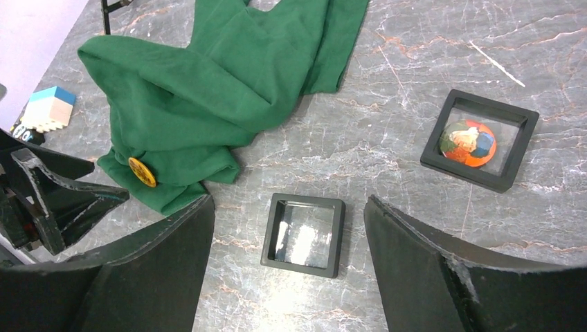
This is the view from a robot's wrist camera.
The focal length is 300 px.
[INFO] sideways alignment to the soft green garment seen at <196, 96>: left 10 centimeters
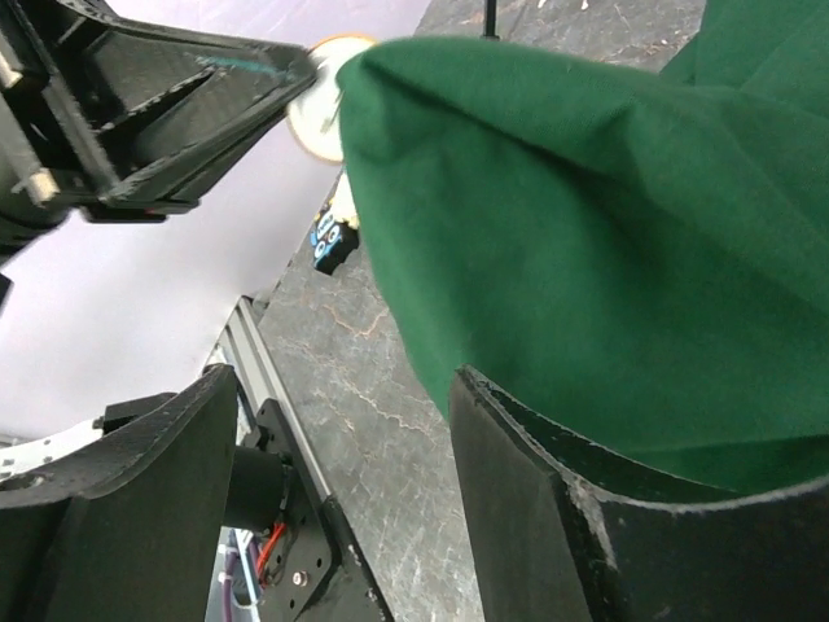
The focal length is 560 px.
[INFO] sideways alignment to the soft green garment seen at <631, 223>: right 8 centimeters
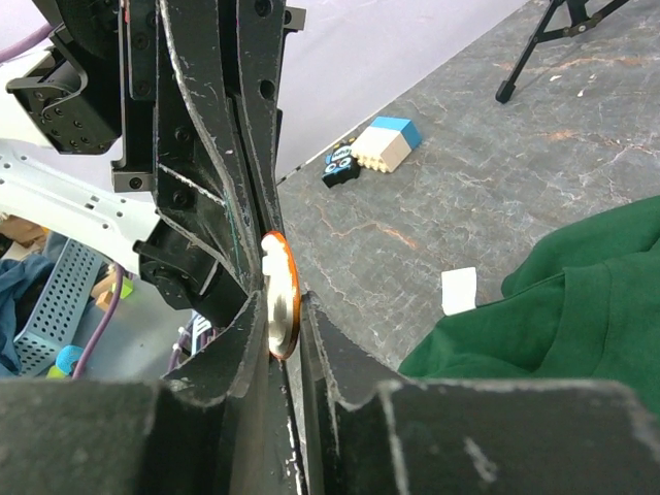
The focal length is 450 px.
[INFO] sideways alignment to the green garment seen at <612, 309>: right 19 centimeters
